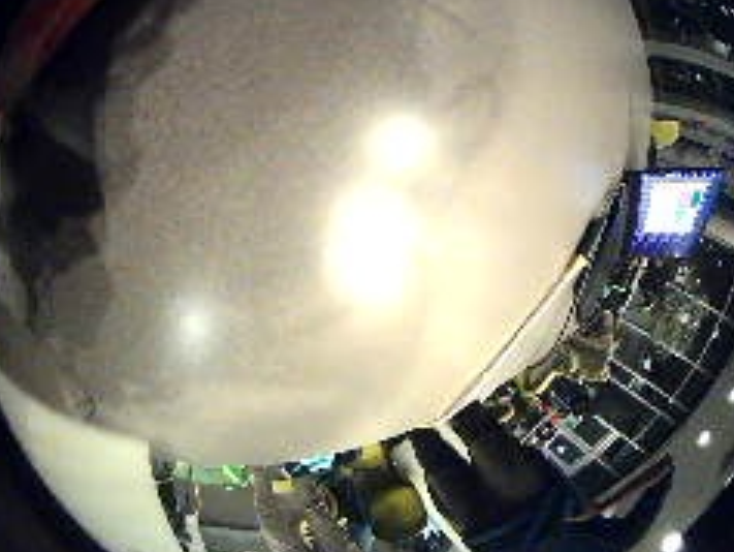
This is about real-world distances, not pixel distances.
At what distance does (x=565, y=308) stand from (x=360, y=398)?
0.378 metres

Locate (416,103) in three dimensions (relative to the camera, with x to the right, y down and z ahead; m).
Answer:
(0.018, -0.064, 0.071)

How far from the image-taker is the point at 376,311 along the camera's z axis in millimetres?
115

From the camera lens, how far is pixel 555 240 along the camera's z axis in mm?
178

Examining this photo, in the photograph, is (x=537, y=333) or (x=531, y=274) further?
(x=537, y=333)

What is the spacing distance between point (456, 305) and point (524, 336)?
0.616 ft

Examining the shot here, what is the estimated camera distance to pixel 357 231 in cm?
8.9

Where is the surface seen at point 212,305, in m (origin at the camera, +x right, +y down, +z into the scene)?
(-0.058, 0.013, 0.080)

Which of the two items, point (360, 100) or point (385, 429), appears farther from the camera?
point (385, 429)

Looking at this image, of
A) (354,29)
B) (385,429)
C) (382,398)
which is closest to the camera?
(354,29)

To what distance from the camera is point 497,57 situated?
7.0 centimetres

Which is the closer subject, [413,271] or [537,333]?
[413,271]

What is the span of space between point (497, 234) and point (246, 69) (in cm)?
14.8

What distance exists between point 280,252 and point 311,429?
13.5cm

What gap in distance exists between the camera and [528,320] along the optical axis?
224mm

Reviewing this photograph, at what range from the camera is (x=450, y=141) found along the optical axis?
0.279ft

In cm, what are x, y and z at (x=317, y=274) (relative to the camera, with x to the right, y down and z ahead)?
(-2.0, 0.0, 9.2)

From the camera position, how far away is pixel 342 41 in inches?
2.01

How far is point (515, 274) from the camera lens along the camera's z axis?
0.539 ft

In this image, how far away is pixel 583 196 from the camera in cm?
17.7

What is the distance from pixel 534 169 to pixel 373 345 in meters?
0.149

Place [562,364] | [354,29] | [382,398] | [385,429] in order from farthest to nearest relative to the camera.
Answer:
[562,364]
[385,429]
[382,398]
[354,29]

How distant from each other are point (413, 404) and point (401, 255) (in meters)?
0.154
